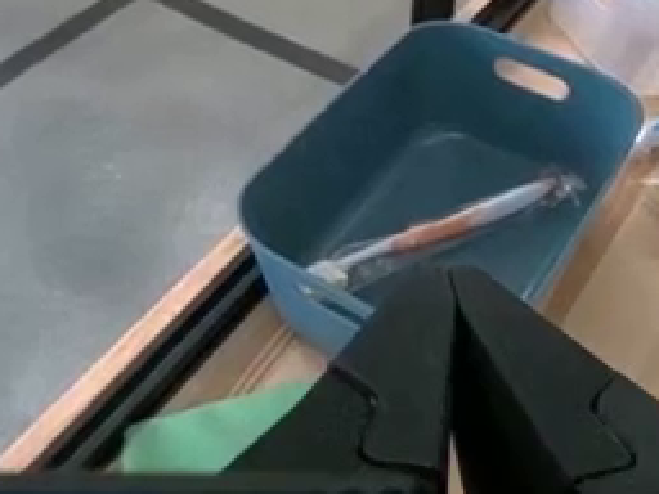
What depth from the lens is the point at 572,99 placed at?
18.09 inches

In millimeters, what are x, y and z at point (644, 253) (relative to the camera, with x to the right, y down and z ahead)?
(179, 3, 464)

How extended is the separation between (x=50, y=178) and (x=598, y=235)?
1420 millimetres

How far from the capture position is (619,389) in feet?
0.235

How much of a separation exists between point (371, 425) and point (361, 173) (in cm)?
41.7

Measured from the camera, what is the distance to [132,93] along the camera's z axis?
1.857 metres

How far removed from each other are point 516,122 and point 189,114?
139.7cm

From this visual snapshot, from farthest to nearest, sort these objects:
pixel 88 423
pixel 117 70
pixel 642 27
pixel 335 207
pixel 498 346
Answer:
pixel 117 70 > pixel 642 27 > pixel 335 207 > pixel 88 423 > pixel 498 346

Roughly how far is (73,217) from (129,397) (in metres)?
1.297

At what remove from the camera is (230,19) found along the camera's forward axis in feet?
6.676

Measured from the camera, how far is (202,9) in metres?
2.072

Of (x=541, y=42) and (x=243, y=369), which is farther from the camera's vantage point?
(x=541, y=42)

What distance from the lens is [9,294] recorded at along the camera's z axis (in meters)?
1.512

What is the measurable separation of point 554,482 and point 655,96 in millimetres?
543

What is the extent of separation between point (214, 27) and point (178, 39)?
0.098 m

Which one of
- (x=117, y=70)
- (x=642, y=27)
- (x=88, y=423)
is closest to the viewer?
(x=88, y=423)

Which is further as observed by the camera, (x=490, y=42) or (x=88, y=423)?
(x=490, y=42)

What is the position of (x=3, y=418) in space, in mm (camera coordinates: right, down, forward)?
(-508, 265, 1360)

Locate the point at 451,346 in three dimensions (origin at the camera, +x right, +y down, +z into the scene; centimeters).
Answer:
(1.2, 1.0, 8.4)

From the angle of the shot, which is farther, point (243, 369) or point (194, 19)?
point (194, 19)

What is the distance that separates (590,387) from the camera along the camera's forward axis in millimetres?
72

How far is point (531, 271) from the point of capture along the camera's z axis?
17.78 inches

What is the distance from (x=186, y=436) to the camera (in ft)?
1.260
